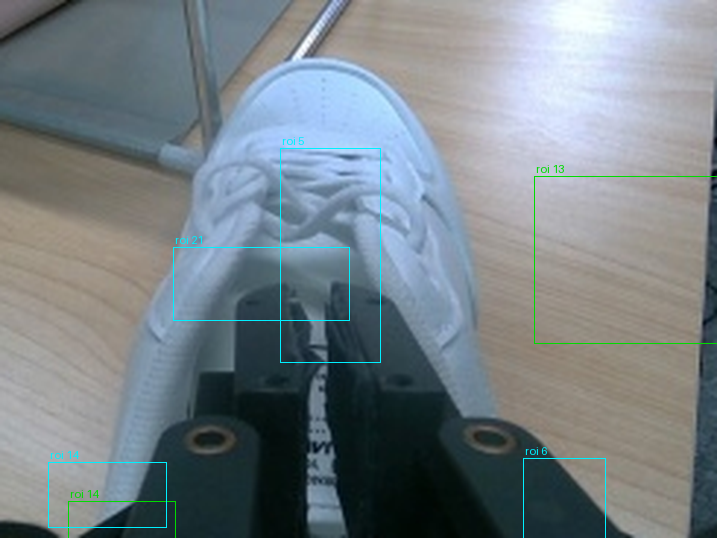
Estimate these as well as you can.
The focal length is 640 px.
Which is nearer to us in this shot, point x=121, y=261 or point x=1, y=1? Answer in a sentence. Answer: Comparing how far point x=121, y=261 and point x=1, y=1 are from the camera, the nearer is point x=121, y=261.
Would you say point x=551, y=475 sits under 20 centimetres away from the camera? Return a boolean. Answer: True
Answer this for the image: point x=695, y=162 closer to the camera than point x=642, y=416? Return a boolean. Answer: False
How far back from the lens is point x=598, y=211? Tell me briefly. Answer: Point x=598, y=211 appears at a camera distance of 29.9 centimetres.
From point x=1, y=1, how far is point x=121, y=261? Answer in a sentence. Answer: In the real scene, point x=1, y=1 and point x=121, y=261 are separated by 20.6 centimetres, point to point.
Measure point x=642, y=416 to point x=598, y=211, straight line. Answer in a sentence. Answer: A straight line from point x=642, y=416 to point x=598, y=211 would be 10.0 centimetres long.
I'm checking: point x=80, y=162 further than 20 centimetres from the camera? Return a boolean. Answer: True
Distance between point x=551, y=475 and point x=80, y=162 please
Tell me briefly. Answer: The straight-line distance between point x=551, y=475 and point x=80, y=162 is 29.2 centimetres.
